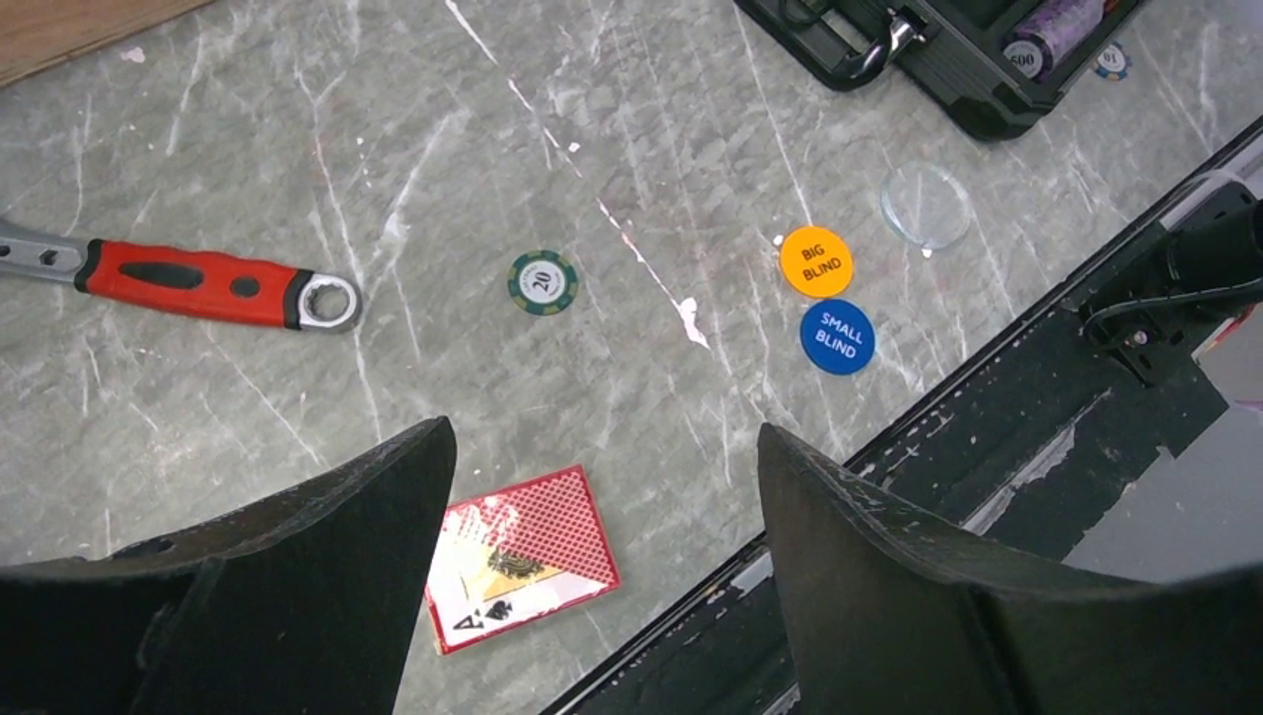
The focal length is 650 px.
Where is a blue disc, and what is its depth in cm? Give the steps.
Position in the image: (836, 335)
Edges: (837, 298), (837, 374)
Apparent size = 374 - 298 = 76 px
Physical size ≈ 4.9 cm
Depth = focal length × physical size / apparent size = 650 × 4.9 / 76 = 41.9 cm
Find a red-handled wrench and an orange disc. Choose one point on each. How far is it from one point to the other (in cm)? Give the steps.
Red-handled wrench: pixel (209, 283), depth ≈ 32.9 cm
Orange disc: pixel (816, 261), depth ≈ 41.0 cm
Offset across the image ≈ 33.7 cm
Depth offset = 41.0 - 32.9 = 8.1 cm
Distance = √(offset across the image² + depth offset²) = √(33.7² + 8.1²) = 34.7 cm
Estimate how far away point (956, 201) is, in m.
0.442
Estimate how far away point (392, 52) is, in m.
0.401
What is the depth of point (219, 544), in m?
0.076
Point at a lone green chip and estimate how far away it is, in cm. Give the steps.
Position in the image: (542, 282)
Edges: (507, 283), (577, 283)
Apparent size = 577 - 507 = 70 px
Physical size ≈ 4.1 cm
Depth = focal length × physical size / apparent size = 650 × 4.1 / 70 = 38.1 cm
